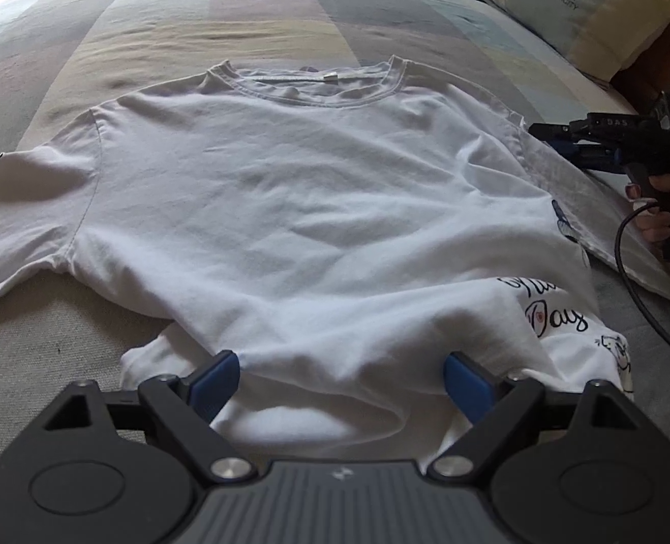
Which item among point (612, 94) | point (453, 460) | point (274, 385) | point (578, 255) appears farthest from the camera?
point (612, 94)

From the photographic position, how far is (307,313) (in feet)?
0.631

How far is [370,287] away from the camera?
8.49 inches

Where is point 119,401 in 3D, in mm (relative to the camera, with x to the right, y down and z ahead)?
(-57, 34, 84)

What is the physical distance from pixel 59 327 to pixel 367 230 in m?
0.196

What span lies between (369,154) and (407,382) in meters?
0.194

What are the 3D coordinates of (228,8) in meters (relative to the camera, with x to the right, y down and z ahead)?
(-0.154, -0.374, 0.430)

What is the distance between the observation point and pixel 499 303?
163mm

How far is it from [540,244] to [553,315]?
0.150 ft

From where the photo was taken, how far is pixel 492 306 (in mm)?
161

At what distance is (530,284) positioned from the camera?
186 mm

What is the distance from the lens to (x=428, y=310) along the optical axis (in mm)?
157

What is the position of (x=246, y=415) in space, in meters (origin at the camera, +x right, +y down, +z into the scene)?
(-0.038, 0.061, 0.149)

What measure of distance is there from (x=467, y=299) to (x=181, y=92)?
301 mm

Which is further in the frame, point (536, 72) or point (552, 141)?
point (536, 72)

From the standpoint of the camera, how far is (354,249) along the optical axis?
230mm

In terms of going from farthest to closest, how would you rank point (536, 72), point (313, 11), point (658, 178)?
point (536, 72)
point (313, 11)
point (658, 178)

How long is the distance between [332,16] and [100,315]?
497 mm

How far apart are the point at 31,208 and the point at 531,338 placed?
1.041ft

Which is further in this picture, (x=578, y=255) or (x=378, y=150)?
(x=378, y=150)

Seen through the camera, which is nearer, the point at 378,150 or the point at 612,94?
the point at 378,150

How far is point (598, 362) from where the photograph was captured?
14.3 centimetres

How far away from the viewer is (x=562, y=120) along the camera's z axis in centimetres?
42.6
